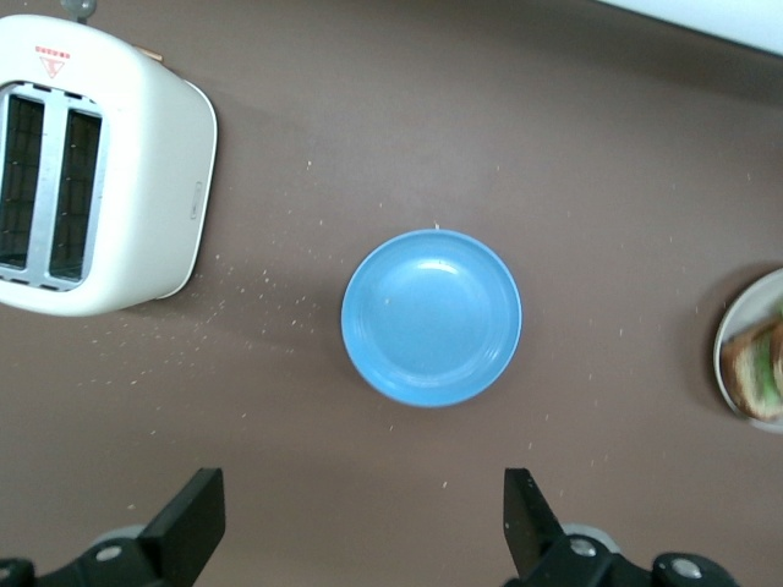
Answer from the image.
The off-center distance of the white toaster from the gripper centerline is 20 centimetres to the left.
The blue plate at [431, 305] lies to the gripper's right.
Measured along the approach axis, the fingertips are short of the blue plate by 38 centimetres.
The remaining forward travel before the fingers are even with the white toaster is 20 centimetres.
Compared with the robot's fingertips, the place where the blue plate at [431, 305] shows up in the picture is higher.
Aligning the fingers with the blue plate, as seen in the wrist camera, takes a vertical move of 2 centimetres up.
